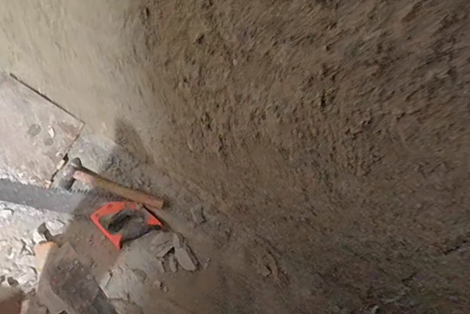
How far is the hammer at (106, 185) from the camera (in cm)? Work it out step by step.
Edges: (59, 180), (164, 202)
Physical size across the view ≈ 27.8 cm
Size in the image = sqrt((164 - 59)^2 + (202 - 180)^2) = 107 px
Focal length ≈ 370 px
Distance = focal length * physical size / size in the image = 370 * 27.8 / 107 = 96.1 cm
